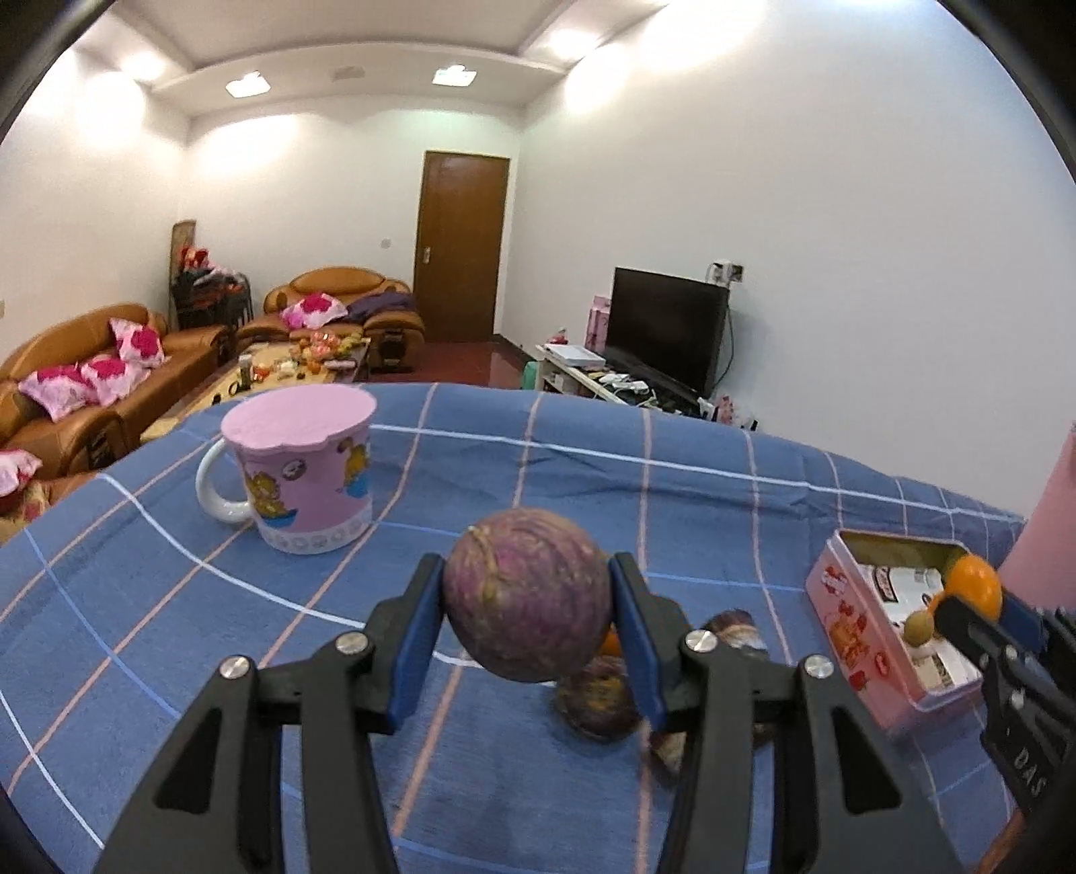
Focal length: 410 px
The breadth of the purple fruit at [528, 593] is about 4 centimetres.
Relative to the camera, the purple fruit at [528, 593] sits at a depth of 9 centimetres.
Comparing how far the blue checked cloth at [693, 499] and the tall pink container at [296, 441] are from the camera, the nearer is the tall pink container.
